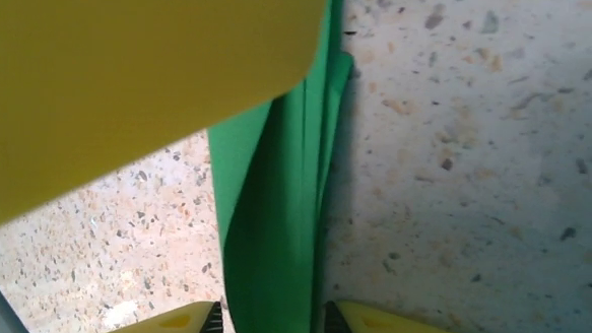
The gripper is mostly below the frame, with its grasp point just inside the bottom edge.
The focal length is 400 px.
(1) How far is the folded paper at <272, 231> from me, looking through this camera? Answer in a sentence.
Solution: The folded paper at <272, 231> lies at roughly 10 centimeters from the camera.
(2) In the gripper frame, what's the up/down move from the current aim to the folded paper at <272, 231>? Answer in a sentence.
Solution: Relative to where the jaws point in the wrist view, the folded paper at <272, 231> is 2 centimeters up.
